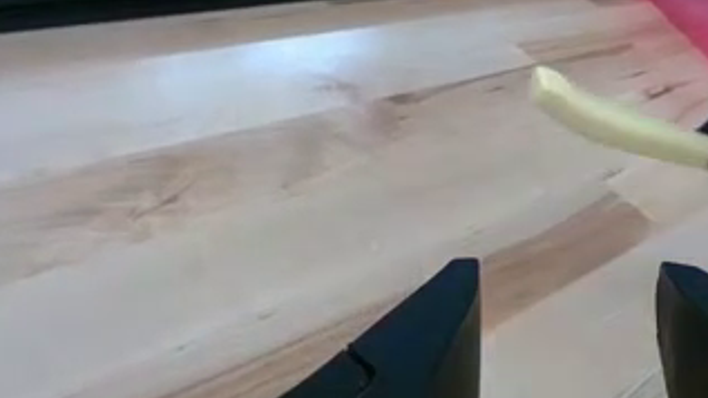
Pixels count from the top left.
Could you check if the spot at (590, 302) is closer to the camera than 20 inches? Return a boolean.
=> true
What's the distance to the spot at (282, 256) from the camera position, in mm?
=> roughly 258 millimetres
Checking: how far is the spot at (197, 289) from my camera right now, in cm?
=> roughly 24.2 centimetres
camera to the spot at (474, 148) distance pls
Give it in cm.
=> roughly 32.7 centimetres
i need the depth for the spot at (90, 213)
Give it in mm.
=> roughly 260 millimetres
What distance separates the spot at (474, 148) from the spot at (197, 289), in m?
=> roughly 0.142 metres
